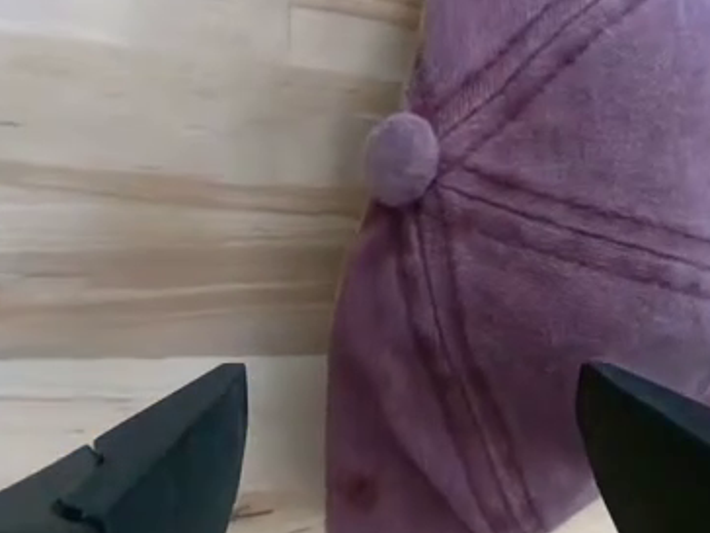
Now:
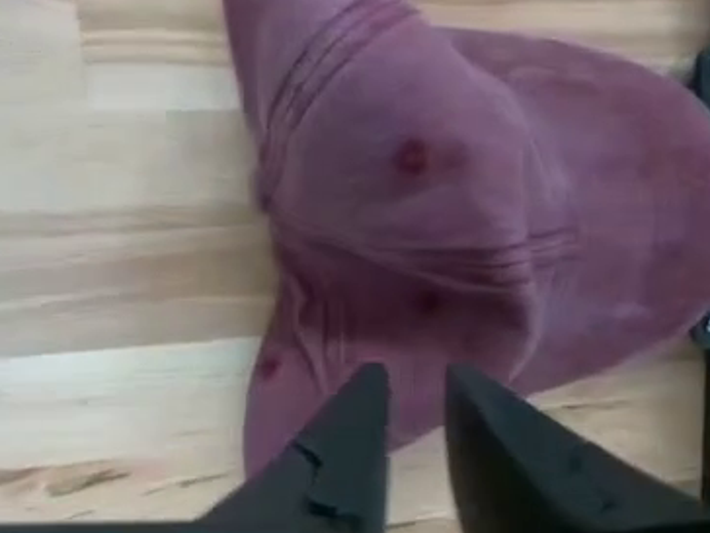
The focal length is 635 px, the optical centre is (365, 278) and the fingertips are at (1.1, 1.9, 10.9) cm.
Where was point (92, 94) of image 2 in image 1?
[288, 45]
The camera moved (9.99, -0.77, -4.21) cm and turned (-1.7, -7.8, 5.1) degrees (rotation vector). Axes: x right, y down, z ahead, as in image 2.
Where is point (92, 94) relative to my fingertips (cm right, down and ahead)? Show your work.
Same point in image 1: (288, 45)
Lens distortion: small
Corrected for the turn = (288, 45) rotated by (1.7, 7.8, -5.1) degrees = (353, 30)
Parallax in x = 353 - 92 = 261 px
Pixels from centre = 353 - 365 = -12 px
Depth = (focal length * move right - pixels from centre * move ahead) / parallax = (635 * 9.99 - (-12) * (-4.21)) / 261 = (6343.65 - 50.52) / 261 = 6293.13 / 261 = 24.1 cm
Right of the camera = (x - centre x) * depth / focal length = (92 - 365) * 24.1 / 635 = -10.4 cm
Down from the camera = (y - centre y) * depth / focal length = (94 - 278) * 24.1 / 635 = -7.0 cm
Offset = (right, down, depth) - fingertips = (-10.4, -7.0, 24.1) - (1.1, 1.9, 10.9) = (-11.5, -8.9, 13.2) cm
Between the fingers? no
